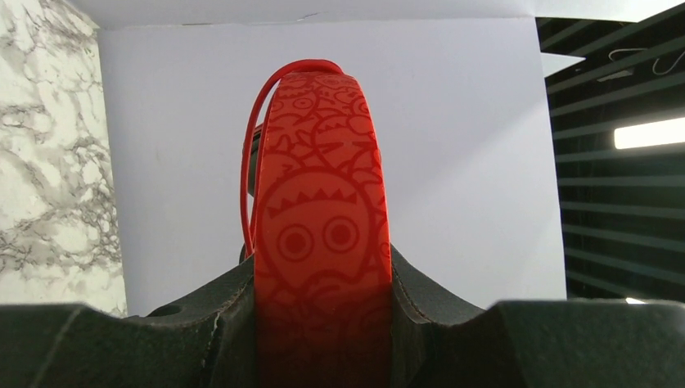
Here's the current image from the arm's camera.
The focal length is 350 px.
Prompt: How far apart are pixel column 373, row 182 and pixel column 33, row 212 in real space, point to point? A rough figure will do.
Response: Around 0.54 m.

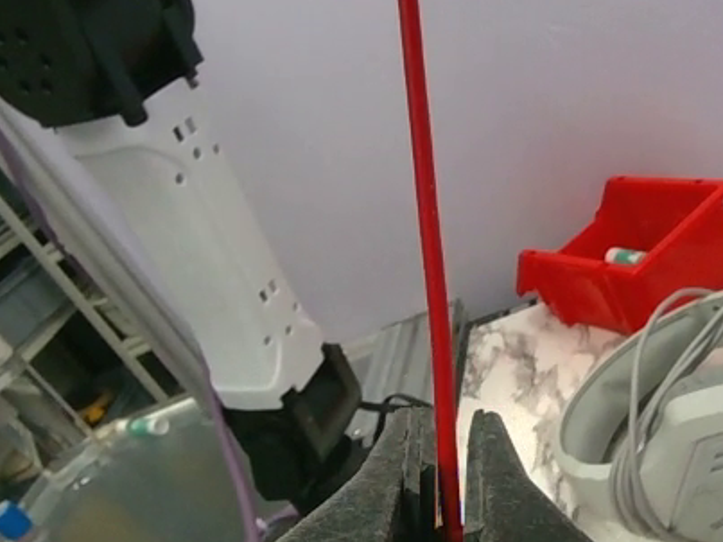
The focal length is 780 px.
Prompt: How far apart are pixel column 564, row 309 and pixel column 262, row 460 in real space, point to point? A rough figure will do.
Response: Around 0.29 m.

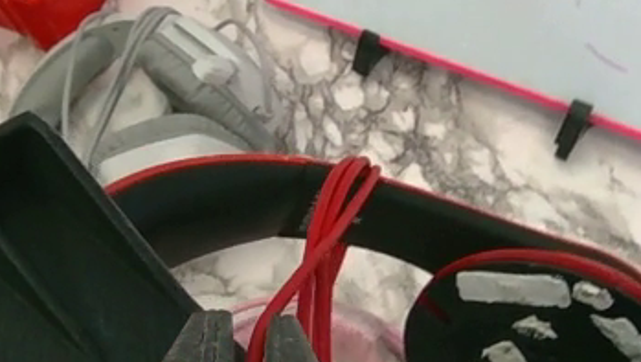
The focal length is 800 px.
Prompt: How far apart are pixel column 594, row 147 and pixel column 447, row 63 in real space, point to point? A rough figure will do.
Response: Around 0.11 m.

